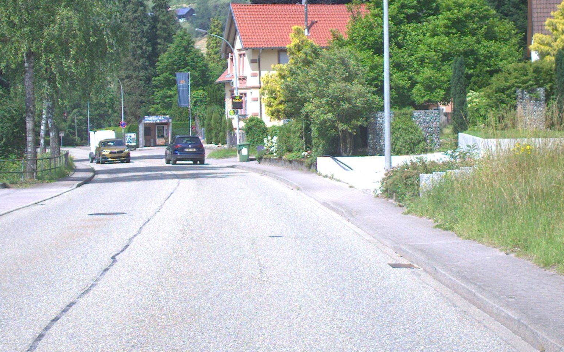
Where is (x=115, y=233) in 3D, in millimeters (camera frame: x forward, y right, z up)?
(20409, -2704, -930)

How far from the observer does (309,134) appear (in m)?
55.5

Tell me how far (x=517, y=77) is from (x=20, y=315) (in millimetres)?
37903

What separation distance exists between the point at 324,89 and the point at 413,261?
31.4 meters

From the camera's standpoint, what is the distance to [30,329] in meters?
10.0

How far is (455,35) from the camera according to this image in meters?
55.4

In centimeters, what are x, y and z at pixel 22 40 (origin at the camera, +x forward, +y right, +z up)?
(4261, -886, 458)

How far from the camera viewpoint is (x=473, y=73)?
4689cm

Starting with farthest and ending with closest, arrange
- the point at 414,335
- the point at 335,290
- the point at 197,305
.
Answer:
the point at 335,290 → the point at 197,305 → the point at 414,335

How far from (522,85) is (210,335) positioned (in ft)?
124

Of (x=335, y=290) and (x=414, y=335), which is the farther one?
(x=335, y=290)

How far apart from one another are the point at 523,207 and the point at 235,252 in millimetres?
3846

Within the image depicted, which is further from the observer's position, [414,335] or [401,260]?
[401,260]

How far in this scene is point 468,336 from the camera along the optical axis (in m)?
9.79

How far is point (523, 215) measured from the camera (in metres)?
16.2

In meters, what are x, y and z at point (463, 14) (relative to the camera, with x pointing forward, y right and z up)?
(54.86, 7.90, 6.98)

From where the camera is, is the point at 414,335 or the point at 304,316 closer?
the point at 414,335

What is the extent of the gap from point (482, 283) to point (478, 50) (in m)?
43.7

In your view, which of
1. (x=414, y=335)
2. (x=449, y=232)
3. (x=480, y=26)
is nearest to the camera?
(x=414, y=335)

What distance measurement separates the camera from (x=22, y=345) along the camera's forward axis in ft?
30.7

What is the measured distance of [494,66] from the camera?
54684 mm

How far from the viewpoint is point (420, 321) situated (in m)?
10.6

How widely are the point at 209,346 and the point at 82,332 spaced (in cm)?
128
